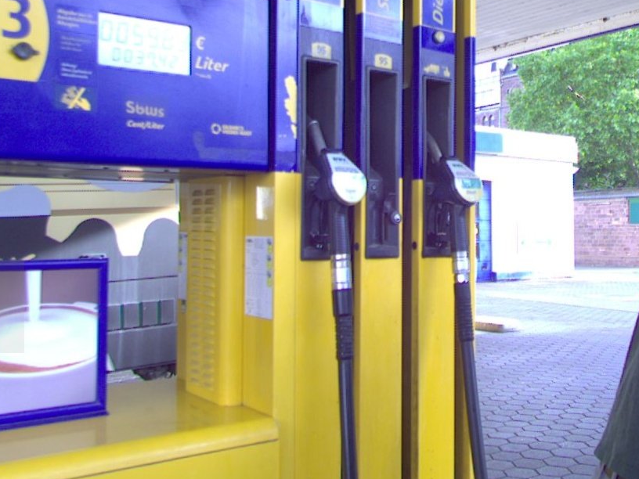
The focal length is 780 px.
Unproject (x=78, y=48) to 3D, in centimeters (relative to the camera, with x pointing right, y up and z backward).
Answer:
(-37, 29, -125)

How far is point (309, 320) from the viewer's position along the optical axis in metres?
12.7

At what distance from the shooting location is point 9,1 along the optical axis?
1.34 m

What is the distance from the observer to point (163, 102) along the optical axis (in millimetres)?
1326

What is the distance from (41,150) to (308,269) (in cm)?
1964

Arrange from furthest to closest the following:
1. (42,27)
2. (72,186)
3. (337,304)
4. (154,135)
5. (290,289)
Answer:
(290,289) → (337,304) → (72,186) → (42,27) → (154,135)

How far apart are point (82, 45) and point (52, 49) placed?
22 centimetres

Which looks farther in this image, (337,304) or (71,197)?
(337,304)

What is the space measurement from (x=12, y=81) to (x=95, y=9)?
0.65 feet

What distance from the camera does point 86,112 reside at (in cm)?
126

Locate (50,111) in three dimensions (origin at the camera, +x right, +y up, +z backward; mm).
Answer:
(-412, 193, -1268)

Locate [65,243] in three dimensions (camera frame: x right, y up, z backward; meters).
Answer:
(-1.59, -0.02, -5.21)

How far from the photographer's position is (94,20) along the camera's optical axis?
146cm

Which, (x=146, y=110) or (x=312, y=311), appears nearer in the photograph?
(x=146, y=110)

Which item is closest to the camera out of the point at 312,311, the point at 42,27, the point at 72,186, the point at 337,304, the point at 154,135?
the point at 154,135

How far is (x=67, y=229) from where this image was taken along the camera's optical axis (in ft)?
16.8

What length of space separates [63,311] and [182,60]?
4.21 m

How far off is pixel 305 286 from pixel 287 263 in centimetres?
230

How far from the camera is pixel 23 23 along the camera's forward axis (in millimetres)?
1415

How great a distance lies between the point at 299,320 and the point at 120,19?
37.9 feet

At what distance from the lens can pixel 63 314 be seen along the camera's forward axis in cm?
526

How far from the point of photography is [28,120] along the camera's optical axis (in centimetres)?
139

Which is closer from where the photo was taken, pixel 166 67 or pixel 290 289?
pixel 166 67
